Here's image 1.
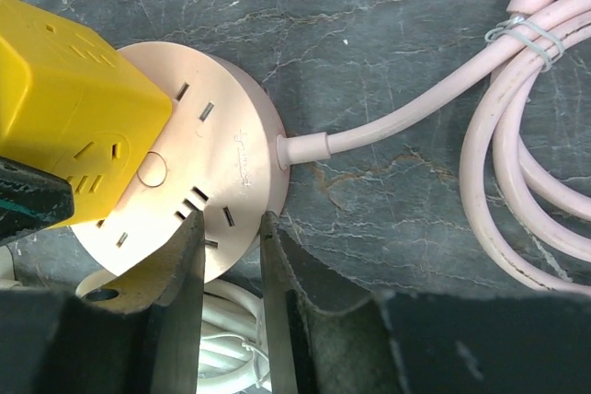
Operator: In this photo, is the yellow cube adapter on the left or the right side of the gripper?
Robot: left
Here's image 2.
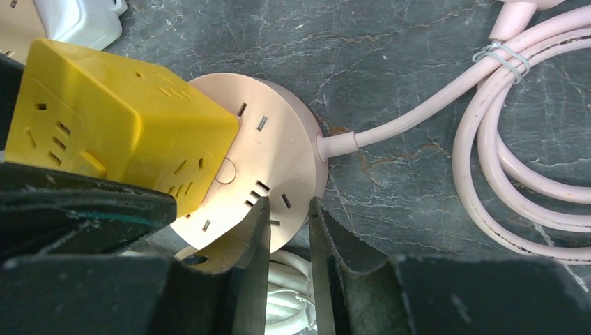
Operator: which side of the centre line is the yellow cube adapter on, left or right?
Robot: left
